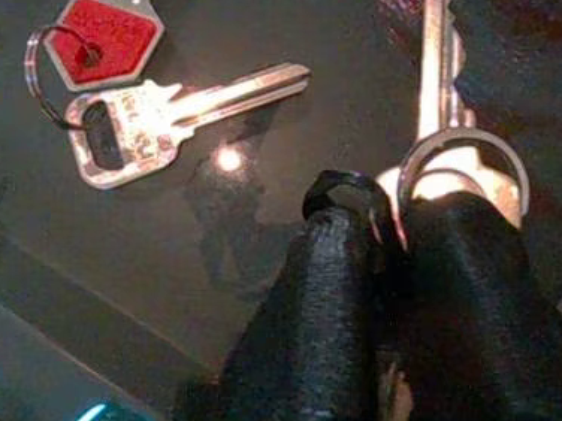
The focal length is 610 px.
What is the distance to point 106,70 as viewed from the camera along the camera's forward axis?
12.3 centimetres

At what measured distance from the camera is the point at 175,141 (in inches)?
4.75

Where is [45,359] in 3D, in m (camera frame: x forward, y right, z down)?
(0.124, -0.045, 0.028)

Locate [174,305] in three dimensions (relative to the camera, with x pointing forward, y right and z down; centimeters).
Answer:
(12.4, -2.1, 1.9)

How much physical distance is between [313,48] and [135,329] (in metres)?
0.068

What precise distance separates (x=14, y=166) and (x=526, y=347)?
112 mm

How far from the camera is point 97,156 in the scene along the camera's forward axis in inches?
4.74

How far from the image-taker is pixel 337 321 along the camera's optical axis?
0.212ft

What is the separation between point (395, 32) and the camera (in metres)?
0.125

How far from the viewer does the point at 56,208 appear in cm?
13.1

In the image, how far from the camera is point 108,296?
0.126 m

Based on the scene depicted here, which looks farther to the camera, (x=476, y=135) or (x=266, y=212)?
(x=266, y=212)

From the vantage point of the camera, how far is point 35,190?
0.435ft

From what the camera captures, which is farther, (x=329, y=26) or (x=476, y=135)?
(x=329, y=26)

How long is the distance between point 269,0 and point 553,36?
0.062 meters

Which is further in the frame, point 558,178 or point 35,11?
point 35,11

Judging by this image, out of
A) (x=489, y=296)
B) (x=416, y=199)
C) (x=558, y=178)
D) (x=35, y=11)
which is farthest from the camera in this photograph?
(x=35, y=11)

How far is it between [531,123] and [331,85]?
41mm

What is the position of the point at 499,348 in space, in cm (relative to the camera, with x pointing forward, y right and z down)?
(6.1, 2.2, 1.4)

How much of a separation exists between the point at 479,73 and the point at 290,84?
3.9 cm

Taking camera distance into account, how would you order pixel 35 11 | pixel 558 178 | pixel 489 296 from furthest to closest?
pixel 35 11 > pixel 558 178 > pixel 489 296

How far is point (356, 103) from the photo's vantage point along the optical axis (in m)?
0.123
